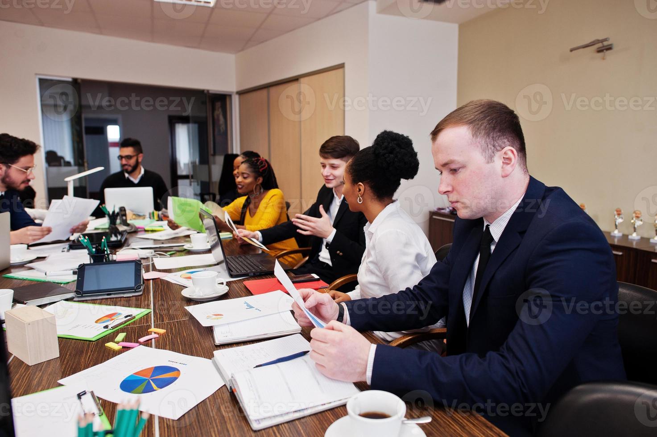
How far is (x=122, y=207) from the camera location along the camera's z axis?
3.90 metres

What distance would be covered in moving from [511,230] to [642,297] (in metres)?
0.47

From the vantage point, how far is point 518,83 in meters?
4.30

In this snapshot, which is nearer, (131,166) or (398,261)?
(398,261)

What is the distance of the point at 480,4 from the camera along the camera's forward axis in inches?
173

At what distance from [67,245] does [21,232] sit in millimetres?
260

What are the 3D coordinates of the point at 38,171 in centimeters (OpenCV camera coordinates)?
(-386, -62, 575)

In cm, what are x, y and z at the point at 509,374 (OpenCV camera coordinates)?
(41, 35, 98)

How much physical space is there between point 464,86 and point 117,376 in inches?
193

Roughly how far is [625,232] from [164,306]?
355cm

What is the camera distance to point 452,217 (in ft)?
14.9

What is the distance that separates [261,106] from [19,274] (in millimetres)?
5061

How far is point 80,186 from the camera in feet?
20.5

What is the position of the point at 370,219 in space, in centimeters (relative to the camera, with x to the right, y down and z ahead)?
(20, 1, 209)

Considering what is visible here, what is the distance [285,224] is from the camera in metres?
3.40

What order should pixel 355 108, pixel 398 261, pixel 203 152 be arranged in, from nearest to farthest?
1. pixel 398 261
2. pixel 355 108
3. pixel 203 152

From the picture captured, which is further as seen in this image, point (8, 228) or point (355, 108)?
point (355, 108)

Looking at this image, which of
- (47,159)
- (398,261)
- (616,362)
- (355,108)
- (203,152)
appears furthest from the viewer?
(203,152)

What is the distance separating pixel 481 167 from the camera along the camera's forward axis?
122 cm

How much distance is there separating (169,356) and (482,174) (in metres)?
1.01

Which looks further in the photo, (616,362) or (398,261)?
(398,261)

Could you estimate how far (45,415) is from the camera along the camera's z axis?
2.99 feet

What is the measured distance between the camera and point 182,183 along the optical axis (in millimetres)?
7793
